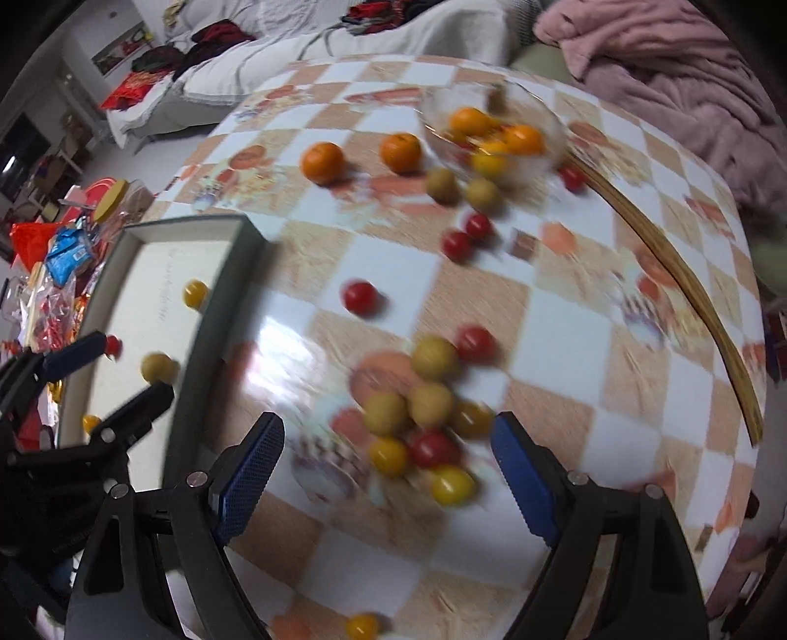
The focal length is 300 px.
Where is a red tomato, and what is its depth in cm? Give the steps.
Pixel: (476, 345)
Opposite edges: (474, 362), (476, 325)
Size in the image = √((476 − 474)² + (362 − 325)²) = 37 px
Real size ≈ 2.0 cm
Distance from the camera = focal length × real size ÷ size in the image = 300 × 2.0 ÷ 37 = 16.2 cm
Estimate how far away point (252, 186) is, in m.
0.26
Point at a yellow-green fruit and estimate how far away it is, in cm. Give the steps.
Pixel: (386, 407)
Opposite edges: (363, 415), (407, 412)
Size in the image = √((407 − 363)² + (415 − 412)²) = 44 px
Real size ≈ 2.3 cm
Distance from the camera = focal length × real size ÷ size in the image = 300 × 2.3 ÷ 44 = 15.7 cm
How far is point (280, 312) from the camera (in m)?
0.20
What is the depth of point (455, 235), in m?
0.18
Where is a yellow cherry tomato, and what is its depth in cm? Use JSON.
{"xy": [389, 456], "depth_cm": 14.9}
